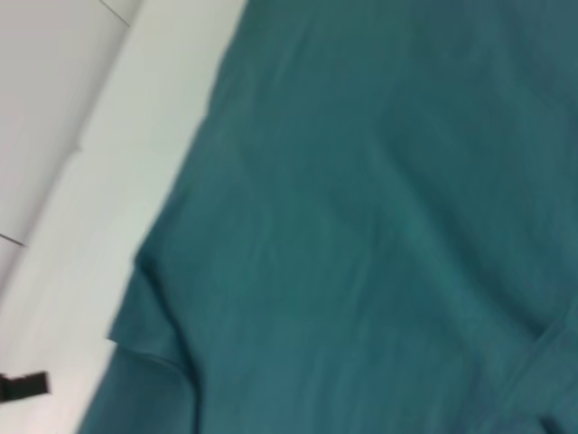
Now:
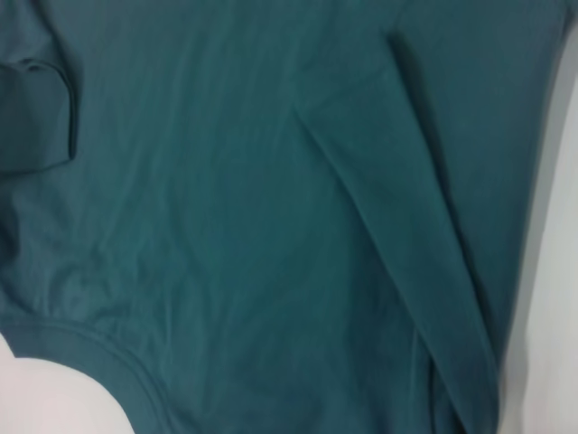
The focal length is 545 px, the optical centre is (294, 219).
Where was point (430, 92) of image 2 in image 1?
out of view
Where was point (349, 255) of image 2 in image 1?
out of view
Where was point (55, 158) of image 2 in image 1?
out of view
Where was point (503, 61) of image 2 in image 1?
out of view
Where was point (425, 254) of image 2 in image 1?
out of view
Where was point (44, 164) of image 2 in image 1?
out of view
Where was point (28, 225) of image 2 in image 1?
out of view
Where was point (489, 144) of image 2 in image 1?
out of view
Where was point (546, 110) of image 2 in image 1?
out of view
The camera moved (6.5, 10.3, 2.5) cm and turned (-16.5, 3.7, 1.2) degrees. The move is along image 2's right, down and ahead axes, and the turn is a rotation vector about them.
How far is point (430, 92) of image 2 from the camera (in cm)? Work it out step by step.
In image 1: out of view, so can't triangulate
Estimated depth ≈ 25.4 cm
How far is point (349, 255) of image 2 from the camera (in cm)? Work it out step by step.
In image 1: out of view, so can't triangulate
Estimated depth ≈ 25.9 cm
